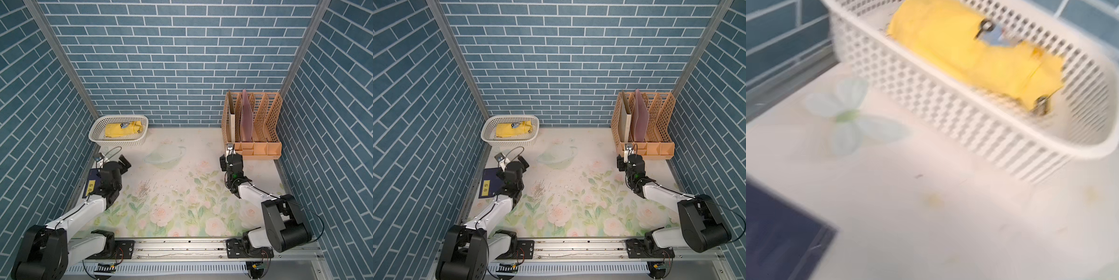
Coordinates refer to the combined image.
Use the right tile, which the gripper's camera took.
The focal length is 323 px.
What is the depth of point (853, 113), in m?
0.353
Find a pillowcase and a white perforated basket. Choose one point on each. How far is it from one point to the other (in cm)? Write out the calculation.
Pillowcase: at (972, 44), depth ≈ 42.9 cm
White perforated basket: at (1116, 99), depth ≈ 35.8 cm
Gap across the image ≈ 16.8 cm
Depth gap = 42.9 - 35.8 = 7.1 cm
Straight-line distance = √(gap across the image² + depth gap²) = √(16.8² + 7.1²) = 18.2 cm
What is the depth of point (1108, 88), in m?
0.392
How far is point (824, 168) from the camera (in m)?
0.300
